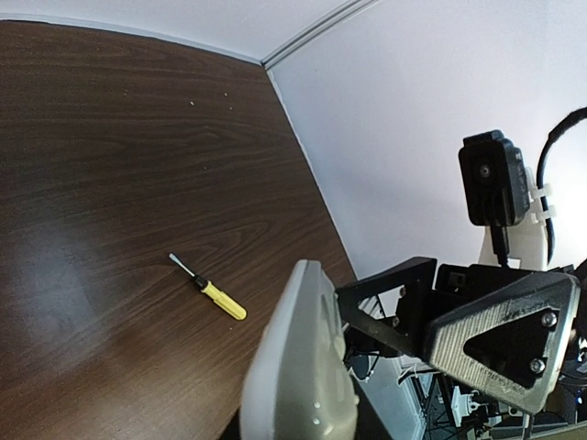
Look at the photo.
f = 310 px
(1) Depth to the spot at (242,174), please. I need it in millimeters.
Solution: Around 573 millimeters.
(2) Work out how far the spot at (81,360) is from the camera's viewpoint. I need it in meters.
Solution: Looks like 0.251 meters.
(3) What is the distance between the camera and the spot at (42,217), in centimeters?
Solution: It's about 26.2 centimeters away.
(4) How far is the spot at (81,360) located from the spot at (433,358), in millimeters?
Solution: Around 335 millimeters.
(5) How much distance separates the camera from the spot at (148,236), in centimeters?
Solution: About 37.4 centimeters from the camera.
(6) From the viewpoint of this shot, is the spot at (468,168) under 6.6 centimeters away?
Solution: No
